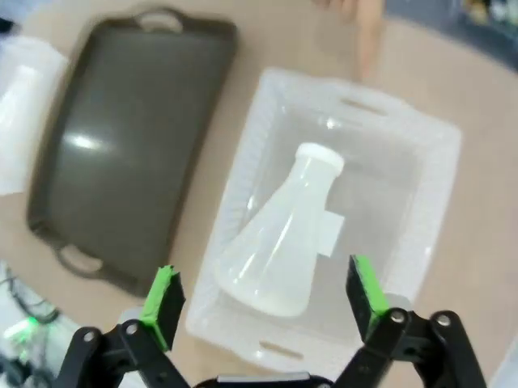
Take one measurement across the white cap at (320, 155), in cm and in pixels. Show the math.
Physical size ≈ 5.1 cm
Edges: (299, 146), (343, 166)
Size in the image = √((343 - 299)² + (166 - 146)²) = 48 px
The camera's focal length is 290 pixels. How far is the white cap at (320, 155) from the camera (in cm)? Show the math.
Depth = focal length × physical size / size in the image = 290 × 5.1 / 48 = 30.8 cm
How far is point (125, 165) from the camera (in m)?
0.387
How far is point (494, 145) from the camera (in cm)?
30.2
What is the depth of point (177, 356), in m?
0.377
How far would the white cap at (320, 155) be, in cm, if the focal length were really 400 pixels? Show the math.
Depth = focal length × physical size / size in the image = 400 × 5.1 / 48 = 42.5 cm
